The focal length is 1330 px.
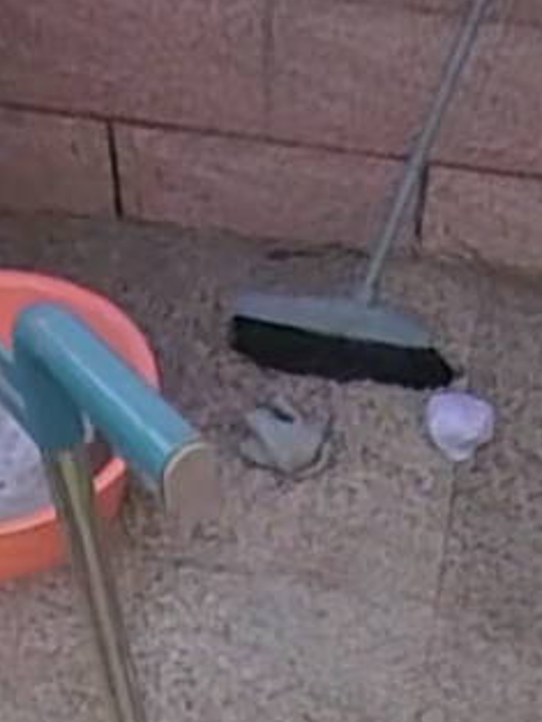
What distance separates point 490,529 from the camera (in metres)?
1.43

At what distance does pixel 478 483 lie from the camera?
4.821 feet

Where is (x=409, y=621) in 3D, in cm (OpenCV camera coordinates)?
(14.3, 26.9, 135.3)

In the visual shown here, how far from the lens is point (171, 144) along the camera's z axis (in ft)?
5.27

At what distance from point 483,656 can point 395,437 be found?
0.29 m

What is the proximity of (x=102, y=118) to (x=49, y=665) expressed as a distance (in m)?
0.64

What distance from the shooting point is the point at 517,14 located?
4.707 feet

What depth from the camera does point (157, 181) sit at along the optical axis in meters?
1.65

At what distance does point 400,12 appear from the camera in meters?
1.47

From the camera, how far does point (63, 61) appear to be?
5.021ft

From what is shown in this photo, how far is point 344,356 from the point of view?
154.4 cm

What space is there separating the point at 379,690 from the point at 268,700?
0.366ft

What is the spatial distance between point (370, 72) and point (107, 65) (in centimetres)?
29.0

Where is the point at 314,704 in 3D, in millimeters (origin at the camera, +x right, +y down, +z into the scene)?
(43, 341, 1296)

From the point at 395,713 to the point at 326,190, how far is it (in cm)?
64.3

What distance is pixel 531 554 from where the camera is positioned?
140.1 centimetres

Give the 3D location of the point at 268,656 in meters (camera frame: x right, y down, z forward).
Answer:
(-0.003, 0.299, 1.330)
